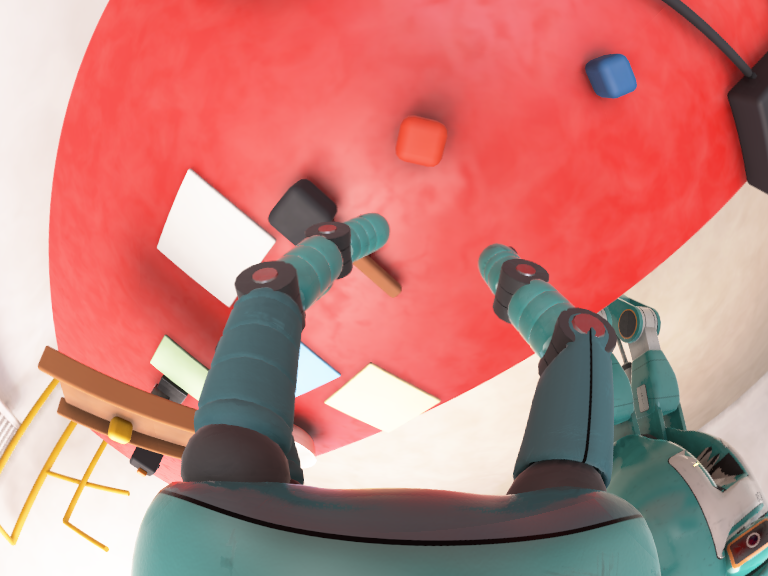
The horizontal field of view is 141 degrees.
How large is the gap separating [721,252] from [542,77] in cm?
173.1

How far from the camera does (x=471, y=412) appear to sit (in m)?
1.60

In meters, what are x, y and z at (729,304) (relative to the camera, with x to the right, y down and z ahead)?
(2.105, 0.101, 1.043)

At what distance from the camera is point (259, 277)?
0.254ft

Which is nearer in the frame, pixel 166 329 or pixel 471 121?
pixel 471 121

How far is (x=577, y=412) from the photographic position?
0.05 meters

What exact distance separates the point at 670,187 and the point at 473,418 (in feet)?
5.47

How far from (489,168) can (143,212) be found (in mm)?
372

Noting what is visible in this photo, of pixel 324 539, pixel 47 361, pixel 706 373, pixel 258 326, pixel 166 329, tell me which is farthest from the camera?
pixel 706 373

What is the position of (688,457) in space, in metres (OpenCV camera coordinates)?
(0.519, 0.289, 0.288)

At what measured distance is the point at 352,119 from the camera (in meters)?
0.22

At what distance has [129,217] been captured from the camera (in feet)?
0.93

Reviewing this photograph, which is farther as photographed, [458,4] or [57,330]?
[57,330]

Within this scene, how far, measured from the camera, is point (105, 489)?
1.07m

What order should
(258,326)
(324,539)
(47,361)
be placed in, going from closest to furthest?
(324,539), (258,326), (47,361)

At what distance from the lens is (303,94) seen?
0.21 m

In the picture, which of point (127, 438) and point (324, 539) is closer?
point (324, 539)

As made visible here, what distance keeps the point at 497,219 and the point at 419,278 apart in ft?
0.31

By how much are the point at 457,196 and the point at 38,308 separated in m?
1.90

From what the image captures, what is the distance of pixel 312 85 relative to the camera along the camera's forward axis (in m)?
0.21

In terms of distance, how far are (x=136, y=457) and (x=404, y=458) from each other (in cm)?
194.6

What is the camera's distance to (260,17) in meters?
0.17

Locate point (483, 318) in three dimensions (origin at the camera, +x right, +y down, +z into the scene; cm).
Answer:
(10.7, 3.3, 32.4)
